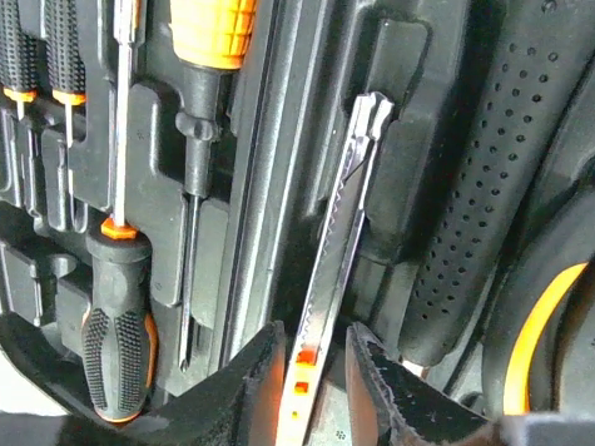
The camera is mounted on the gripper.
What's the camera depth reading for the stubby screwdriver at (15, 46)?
17.9 cm.
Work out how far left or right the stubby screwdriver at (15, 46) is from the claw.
Left: 11.1 cm.
